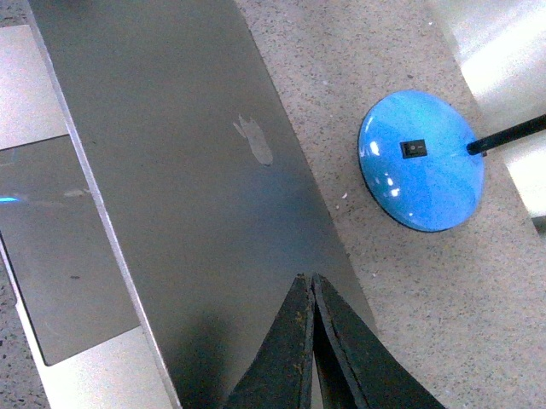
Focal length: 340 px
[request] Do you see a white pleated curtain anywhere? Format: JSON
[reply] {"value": false}
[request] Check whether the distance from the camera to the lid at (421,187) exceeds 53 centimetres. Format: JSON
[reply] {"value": false}
